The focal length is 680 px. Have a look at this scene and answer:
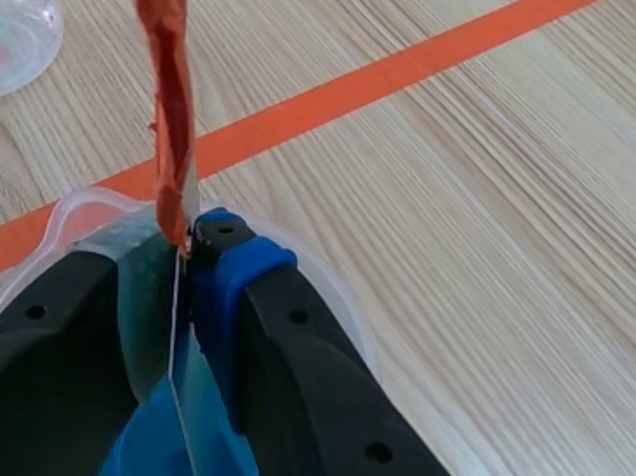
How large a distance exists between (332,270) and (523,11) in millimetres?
182

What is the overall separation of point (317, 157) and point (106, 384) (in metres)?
0.206

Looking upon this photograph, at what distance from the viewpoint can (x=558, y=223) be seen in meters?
0.288

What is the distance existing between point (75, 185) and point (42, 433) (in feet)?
0.689

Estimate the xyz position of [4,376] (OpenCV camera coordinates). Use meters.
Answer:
(-0.035, 0.015, 0.072)

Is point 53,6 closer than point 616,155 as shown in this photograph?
Yes

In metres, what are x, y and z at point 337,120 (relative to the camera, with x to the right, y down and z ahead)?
(0.008, -0.052, 0.305)

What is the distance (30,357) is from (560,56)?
31.7 centimetres

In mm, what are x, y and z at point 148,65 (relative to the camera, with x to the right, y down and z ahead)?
(-80, -81, 311)

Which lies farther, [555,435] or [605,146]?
[605,146]

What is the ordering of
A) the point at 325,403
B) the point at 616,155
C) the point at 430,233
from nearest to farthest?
1. the point at 325,403
2. the point at 430,233
3. the point at 616,155

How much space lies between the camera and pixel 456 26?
1.119 ft

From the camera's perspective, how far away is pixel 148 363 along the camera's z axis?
4.44 inches

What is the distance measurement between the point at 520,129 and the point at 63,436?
10.54 inches

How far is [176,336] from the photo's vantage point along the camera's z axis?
0.119 meters

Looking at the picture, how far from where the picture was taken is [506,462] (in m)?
0.237

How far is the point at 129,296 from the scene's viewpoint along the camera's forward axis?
4.02 inches

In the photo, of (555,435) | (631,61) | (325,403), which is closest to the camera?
(325,403)

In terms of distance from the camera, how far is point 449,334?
0.848 ft

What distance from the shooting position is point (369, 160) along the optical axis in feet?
0.969

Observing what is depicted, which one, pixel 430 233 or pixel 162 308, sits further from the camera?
pixel 430 233

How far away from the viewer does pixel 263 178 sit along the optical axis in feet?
0.936

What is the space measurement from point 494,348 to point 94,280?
7.60 inches
